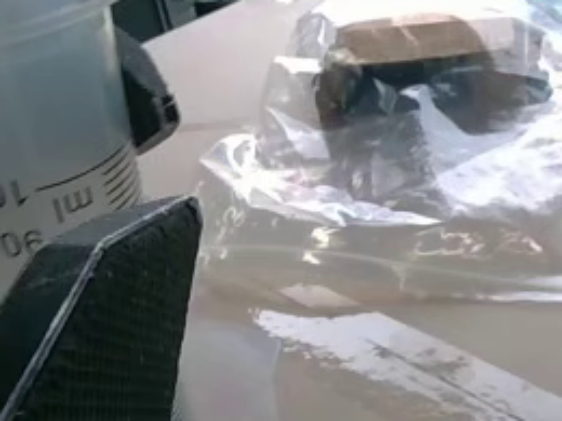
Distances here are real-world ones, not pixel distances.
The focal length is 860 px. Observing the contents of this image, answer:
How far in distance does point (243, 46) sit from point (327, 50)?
22.5 cm

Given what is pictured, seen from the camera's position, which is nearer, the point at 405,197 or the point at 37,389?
the point at 37,389

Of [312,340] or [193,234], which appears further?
[312,340]

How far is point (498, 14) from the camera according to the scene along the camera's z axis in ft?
1.694

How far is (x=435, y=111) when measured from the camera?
49.8cm

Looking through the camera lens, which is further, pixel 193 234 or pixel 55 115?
pixel 55 115

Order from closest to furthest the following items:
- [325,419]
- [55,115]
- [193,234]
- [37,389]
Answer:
[37,389] < [193,234] < [55,115] < [325,419]

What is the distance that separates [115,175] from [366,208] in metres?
0.284

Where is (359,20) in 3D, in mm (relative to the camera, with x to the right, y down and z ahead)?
(50, -120, 535)

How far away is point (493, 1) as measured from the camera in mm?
536

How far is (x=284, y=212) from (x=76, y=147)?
1.026 ft

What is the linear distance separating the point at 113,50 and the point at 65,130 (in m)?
0.023

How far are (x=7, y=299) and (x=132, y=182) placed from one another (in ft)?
0.412

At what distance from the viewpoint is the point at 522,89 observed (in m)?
0.489

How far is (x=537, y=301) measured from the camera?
39.4 centimetres

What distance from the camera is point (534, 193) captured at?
0.431 meters

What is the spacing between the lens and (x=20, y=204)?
18.1 centimetres

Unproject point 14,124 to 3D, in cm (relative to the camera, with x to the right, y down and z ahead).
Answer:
(-5.1, -1.7, 17.4)

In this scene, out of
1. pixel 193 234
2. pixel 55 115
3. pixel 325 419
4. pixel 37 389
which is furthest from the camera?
pixel 325 419

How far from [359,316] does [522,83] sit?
180 mm

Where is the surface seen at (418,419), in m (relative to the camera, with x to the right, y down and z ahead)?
(0.057, 0.087, 0.357)

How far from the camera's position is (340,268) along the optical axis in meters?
0.448

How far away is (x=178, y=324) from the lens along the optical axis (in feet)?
0.316
